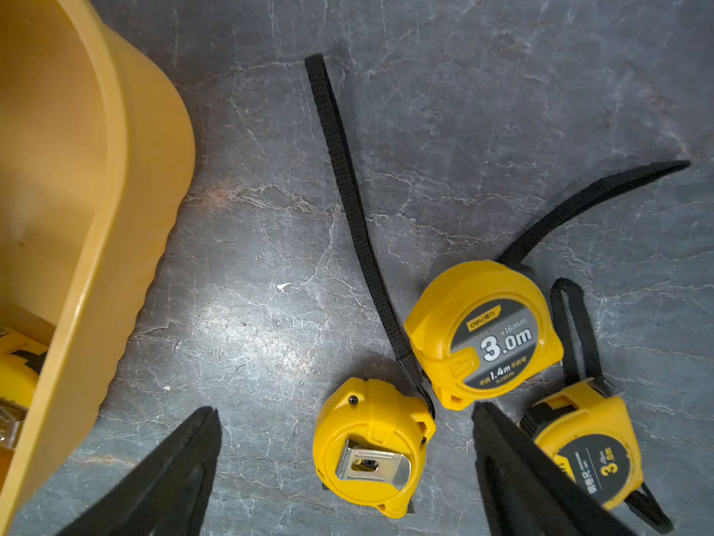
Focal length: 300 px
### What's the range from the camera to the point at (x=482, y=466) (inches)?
3.7

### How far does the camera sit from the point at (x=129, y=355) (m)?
0.171

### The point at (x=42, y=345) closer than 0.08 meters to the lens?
no

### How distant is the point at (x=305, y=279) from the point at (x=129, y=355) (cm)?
11.4

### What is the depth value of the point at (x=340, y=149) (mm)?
140

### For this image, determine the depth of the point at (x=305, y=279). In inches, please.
6.3

